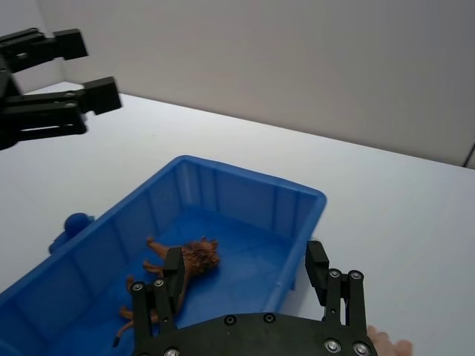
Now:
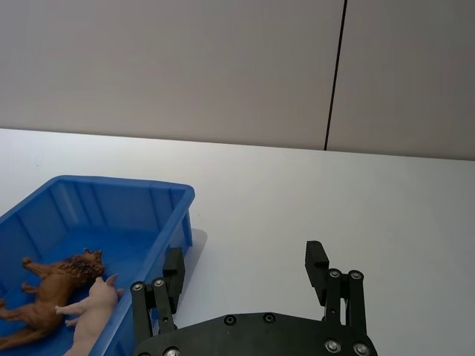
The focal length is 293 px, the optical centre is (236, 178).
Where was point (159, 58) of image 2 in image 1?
[289, 38]
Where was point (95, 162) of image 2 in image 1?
[205, 140]
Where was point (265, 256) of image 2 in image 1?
[394, 288]
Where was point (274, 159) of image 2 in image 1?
[402, 168]
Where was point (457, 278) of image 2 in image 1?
out of view
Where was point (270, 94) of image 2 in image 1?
[412, 92]
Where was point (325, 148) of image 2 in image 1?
[465, 165]
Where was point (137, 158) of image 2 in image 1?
[247, 143]
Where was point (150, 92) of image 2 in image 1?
[270, 74]
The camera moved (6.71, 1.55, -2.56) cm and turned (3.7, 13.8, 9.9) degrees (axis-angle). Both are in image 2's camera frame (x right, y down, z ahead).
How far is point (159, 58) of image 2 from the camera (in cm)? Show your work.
In image 1: (289, 38)
Lens distortion: small
Without the rotation = (289, 38) rotated by (-3.7, -13.8, -9.9) degrees = (195, 60)
Disparity in x = 195 - 159 = 36 px
Pixels from centre = 195 - 236 = -41 px
Depth = (focal length * move right - pixels from centre * move ahead) / disparity = (293 * 6.71 - (-41) * (-2.56)) / 36 = (1966.03 - 104.96) / 36 = 1861.07 / 36 = 51.7 cm
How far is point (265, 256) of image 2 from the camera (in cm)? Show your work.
In image 1: (394, 288)
Lens distortion: small
Without the rotation = (394, 288) rotated by (-3.7, -13.8, -9.9) degrees = (331, 277)
Disparity in x = 331 - 265 = 66 px
Pixels from centre = 331 - 236 = 95 px
Depth = (focal length * move right - pixels from centre * move ahead) / disparity = (293 * 6.71 - 95 * (-2.56)) / 66 = (1966.03 - (-243.2)) / 66 = 2209.23 / 66 = 33.5 cm
